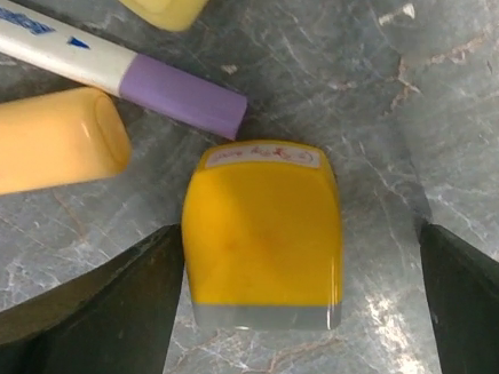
The distance between the camera and the yellow stub @ (262,214) comes out to 120mm.
Measured left/right from the fingertips, the yellow stub @ (262,214) sits 9mm to the left.
The gap between the jaw tips and the highlighter @ (39,142) is about 75mm.
